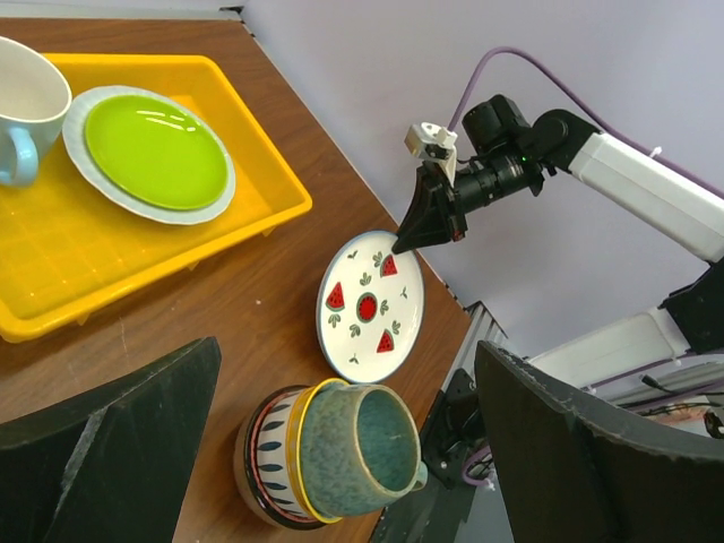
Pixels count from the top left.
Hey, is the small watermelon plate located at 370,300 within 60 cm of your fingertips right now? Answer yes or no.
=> yes
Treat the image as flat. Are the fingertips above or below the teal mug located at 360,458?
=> above
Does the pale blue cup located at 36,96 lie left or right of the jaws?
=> left
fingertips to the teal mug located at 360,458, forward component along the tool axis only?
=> 4 cm
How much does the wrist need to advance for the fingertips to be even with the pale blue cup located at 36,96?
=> 28 cm
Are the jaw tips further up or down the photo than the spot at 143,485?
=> up
